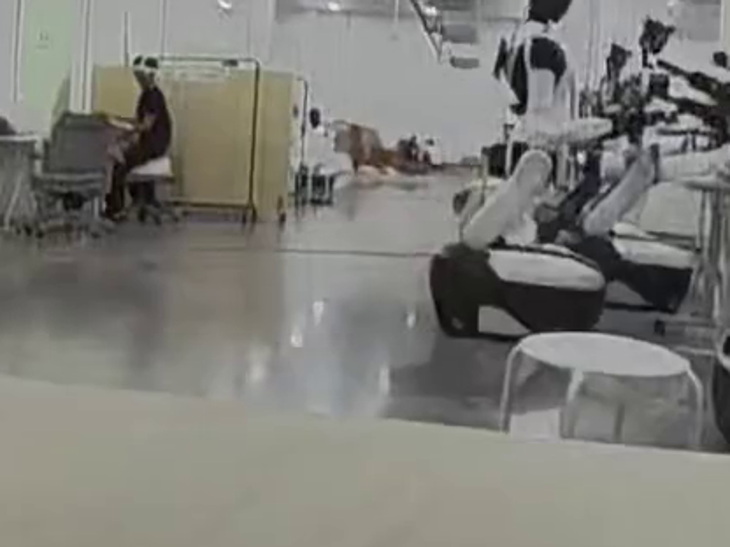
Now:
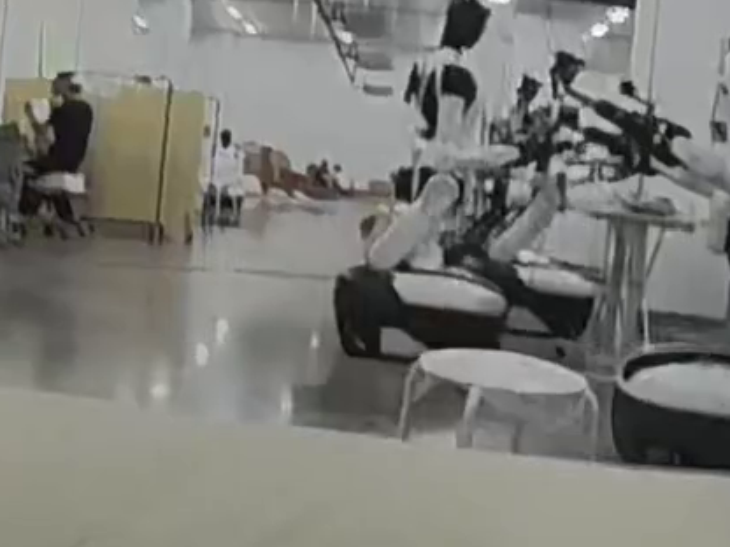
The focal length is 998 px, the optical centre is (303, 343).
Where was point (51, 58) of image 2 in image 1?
[137, 45]
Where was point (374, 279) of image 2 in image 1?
[470, 257]
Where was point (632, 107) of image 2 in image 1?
[726, 77]
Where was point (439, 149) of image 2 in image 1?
[530, 124]
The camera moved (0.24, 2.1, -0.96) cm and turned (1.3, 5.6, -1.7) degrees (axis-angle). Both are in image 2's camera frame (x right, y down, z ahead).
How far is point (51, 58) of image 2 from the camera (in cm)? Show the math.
Same point in image 1: (137, 45)
Lens distortion: too large to triangulate
Depth ≈ 828.8 cm
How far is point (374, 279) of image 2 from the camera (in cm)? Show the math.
Same point in image 1: (470, 257)
Lens distortion: small
With the camera's turn undone = (470, 257) rotated by (-1.3, -5.6, 1.7) degrees = (373, 284)
Shift in y = 284 - 279 = 5 px, too small to triangulate
Depth ≈ 415.1 cm
